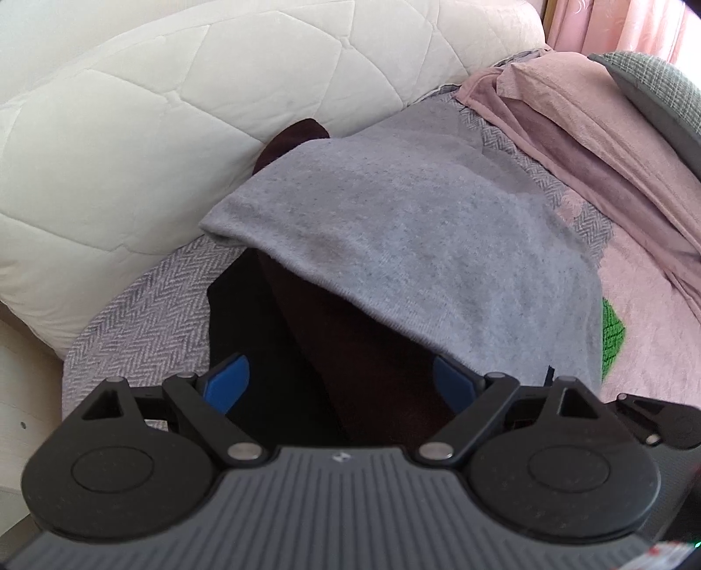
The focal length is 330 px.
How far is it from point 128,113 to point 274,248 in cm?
20.2

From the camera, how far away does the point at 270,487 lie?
0.161 feet

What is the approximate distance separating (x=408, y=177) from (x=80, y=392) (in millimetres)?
395

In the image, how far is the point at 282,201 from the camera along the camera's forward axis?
0.22 m

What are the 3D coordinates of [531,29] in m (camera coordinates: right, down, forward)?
(0.561, -0.742, 0.636)

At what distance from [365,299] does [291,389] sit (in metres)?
0.08

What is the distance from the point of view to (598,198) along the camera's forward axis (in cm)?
39.0

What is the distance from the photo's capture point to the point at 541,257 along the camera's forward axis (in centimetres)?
23.5

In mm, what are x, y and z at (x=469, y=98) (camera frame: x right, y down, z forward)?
(221, -314, 482)

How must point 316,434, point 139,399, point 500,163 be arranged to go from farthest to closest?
point 500,163
point 316,434
point 139,399

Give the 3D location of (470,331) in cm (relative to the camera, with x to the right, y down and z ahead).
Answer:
(7.4, 3.2, 17.9)

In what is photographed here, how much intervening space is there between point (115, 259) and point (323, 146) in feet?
0.77

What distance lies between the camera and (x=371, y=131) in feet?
1.22

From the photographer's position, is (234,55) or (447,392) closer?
(447,392)

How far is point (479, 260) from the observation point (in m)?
0.21

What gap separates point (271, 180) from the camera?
0.24 m

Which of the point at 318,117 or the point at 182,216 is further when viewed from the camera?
the point at 318,117

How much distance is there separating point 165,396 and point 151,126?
26.5 centimetres

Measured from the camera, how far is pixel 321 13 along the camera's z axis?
0.31m

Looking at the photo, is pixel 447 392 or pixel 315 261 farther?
pixel 315 261

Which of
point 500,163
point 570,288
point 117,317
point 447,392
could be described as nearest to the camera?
point 447,392

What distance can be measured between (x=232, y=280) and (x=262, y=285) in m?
0.04

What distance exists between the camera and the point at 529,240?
0.24 m
